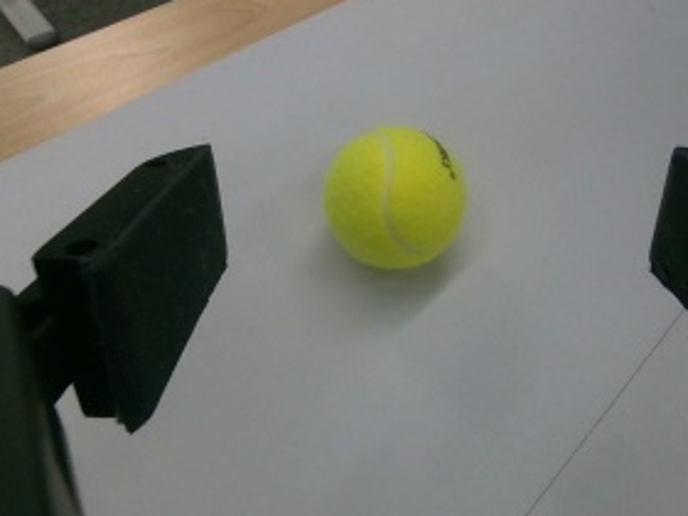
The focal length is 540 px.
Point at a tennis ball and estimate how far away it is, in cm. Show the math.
Location: (396, 187)
Endpoints: (325, 199), (465, 199)
Apparent size = 465 - 325 = 140 px
Real size ≈ 6.2 cm
Depth = focal length * real size / apparent size = 540 * 6.2 / 140 = 23.9 cm
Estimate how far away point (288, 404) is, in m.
0.22
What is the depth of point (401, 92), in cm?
33.9
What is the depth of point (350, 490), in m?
0.21
